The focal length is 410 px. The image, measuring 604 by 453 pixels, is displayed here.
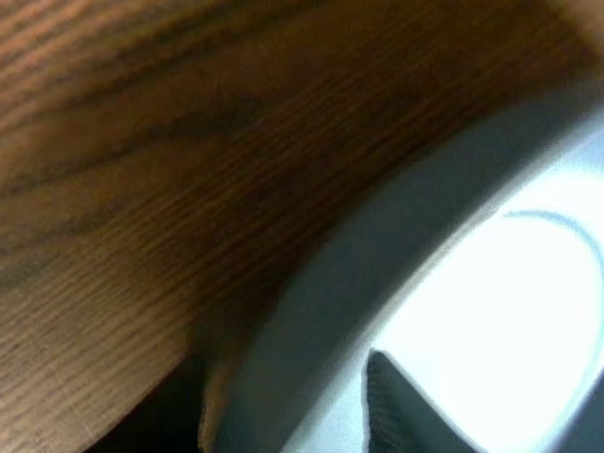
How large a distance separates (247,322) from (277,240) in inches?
0.84

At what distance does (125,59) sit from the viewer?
7.0 centimetres

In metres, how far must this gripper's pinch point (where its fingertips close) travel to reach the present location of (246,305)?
0.017

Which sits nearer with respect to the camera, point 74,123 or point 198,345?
point 74,123

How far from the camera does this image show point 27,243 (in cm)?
7.2

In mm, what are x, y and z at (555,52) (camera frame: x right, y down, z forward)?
(64, -44, 107)

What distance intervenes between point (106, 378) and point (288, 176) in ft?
0.197

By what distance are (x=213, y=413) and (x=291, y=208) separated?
5.5cm

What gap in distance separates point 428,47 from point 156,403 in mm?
91

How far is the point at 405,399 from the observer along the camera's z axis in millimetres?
69

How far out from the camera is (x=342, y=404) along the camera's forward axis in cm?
11.1

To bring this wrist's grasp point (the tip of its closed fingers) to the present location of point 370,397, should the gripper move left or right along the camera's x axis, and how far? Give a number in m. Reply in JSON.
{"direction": "right", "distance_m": 0.018}

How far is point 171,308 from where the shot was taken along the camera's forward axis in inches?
3.47

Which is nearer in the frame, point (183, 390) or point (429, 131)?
point (183, 390)

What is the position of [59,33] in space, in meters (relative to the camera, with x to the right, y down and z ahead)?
(-0.040, -0.032, 0.064)

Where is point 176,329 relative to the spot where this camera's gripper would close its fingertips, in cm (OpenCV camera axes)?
(-2.2, -1.1, -0.4)

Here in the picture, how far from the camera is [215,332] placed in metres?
0.094

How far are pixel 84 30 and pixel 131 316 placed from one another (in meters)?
0.056

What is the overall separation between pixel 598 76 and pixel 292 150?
90 mm

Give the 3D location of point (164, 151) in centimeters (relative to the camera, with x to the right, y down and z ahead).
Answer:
(-2.7, -1.4, 7.7)

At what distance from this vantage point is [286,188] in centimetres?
9.0

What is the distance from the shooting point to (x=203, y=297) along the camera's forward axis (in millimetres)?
90

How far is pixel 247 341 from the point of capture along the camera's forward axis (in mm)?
98
